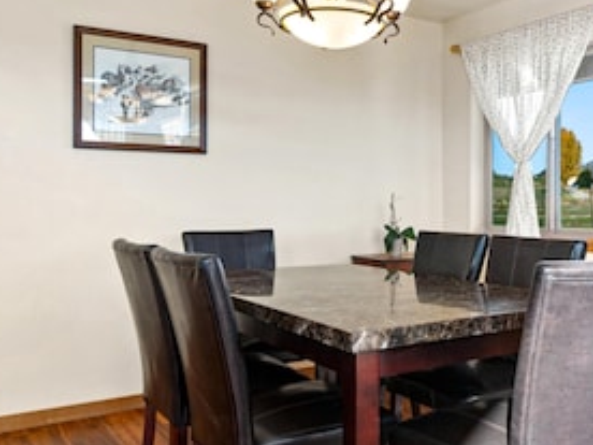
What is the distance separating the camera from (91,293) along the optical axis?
3.70m

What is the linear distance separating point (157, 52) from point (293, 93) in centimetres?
86

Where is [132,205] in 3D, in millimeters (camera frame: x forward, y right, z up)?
(3785, -861, 98)

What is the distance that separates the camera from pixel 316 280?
263 centimetres

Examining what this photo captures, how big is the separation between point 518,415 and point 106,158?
2785 mm

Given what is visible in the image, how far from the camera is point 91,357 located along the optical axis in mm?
3697

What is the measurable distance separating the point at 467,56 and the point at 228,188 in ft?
5.94

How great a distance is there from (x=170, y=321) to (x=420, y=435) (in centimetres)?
84

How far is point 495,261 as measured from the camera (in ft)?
9.13

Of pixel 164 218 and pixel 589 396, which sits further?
pixel 164 218

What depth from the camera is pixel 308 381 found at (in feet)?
7.59

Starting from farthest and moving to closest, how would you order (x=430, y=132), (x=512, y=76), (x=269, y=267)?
(x=430, y=132) → (x=512, y=76) → (x=269, y=267)

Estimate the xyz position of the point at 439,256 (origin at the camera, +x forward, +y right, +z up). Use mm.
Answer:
(3042, 660, -155)

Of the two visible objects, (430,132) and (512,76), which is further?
(430,132)

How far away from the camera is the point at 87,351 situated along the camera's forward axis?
3.69 meters

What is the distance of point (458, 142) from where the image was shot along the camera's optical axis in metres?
4.64

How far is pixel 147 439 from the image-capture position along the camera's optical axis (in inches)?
103

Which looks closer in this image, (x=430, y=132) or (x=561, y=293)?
(x=561, y=293)

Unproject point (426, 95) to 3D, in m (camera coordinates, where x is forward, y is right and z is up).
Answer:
(4.73, 0.94, 0.91)

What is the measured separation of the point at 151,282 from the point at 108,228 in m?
1.65

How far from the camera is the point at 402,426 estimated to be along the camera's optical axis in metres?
1.86

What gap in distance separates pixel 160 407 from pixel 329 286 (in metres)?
0.70

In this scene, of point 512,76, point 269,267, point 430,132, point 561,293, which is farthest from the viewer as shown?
point 430,132
